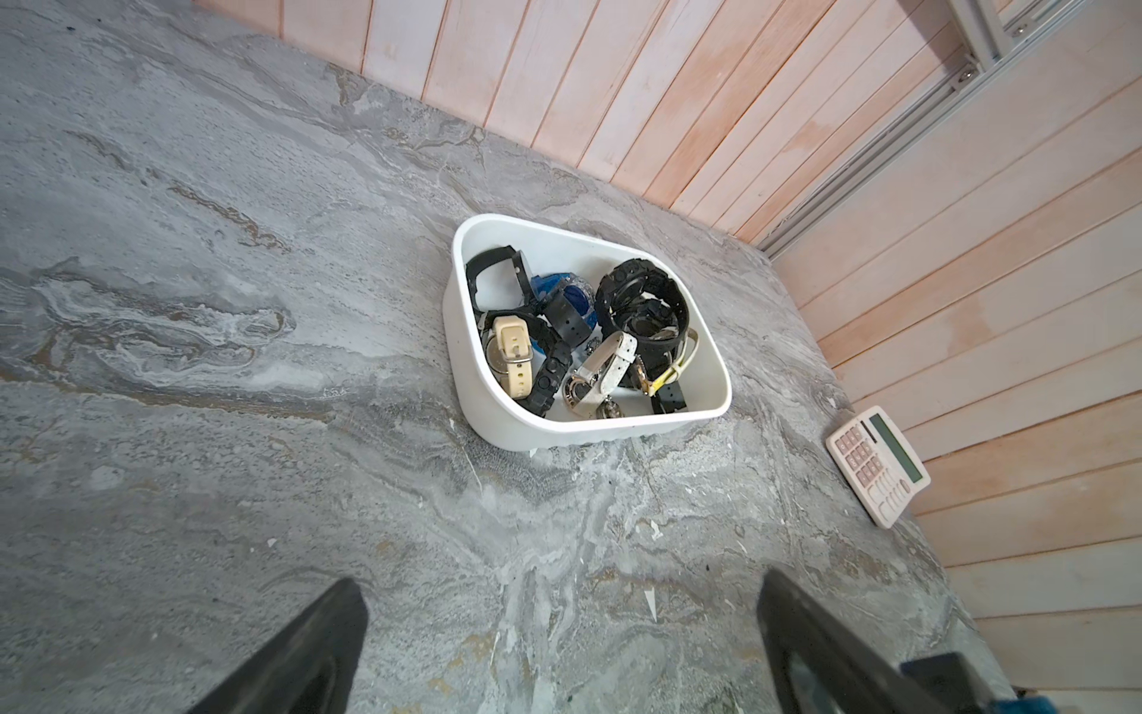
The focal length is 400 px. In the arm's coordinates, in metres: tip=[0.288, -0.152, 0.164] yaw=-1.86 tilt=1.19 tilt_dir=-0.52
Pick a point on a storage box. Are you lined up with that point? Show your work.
Storage box: at (557, 251)
Where the gripper would land, going straight down: (409, 646)
Offset right in the image ≈ 0.048 m
Offset up in the image ≈ 0.253 m
Image right, in the arm's axes = (cos(yaw), sin(yaw)) = (cos(-1.86), sin(-1.86)) = (-0.285, -0.958)
Image up, in the arm's axes = (-sin(yaw), cos(yaw)) = (0.958, -0.285)
Move = offset right * image right + offset up * image up = 0.048 * (-0.285, -0.958) + 0.253 * (0.958, -0.285) = (0.229, -0.118) m
Goal = tip + move = (0.288, -0.152) + (0.229, -0.118) = (0.517, -0.270) m
Distance to move = sqrt(0.229^2 + (-0.118)^2) = 0.258 m
Lined up (within 0.02 m)? 0.258 >= 0.02, so no
